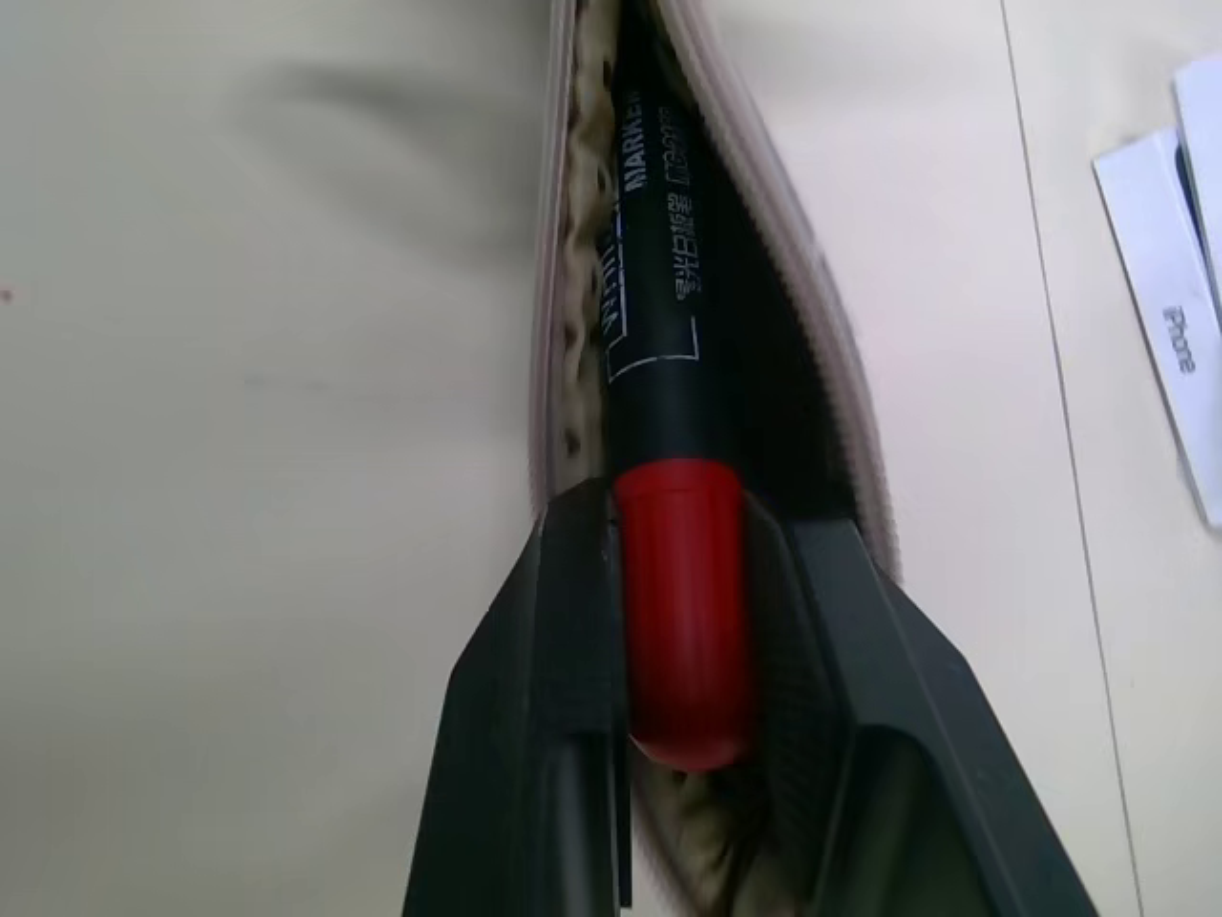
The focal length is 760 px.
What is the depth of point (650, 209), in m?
0.11
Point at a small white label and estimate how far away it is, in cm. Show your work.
Position in the image: (1138, 180)
Edge pixels: (1134, 144), (1218, 526)
Span in the image = √((1218 - 1134)² + (526 - 144)²) = 391 px
Actual span ≈ 17.6 cm
Distance from the camera = focal length · actual span / span in the image = 760 · 17.6 / 391 = 34.2 cm
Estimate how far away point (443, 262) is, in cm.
15.7
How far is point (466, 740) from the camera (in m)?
0.06
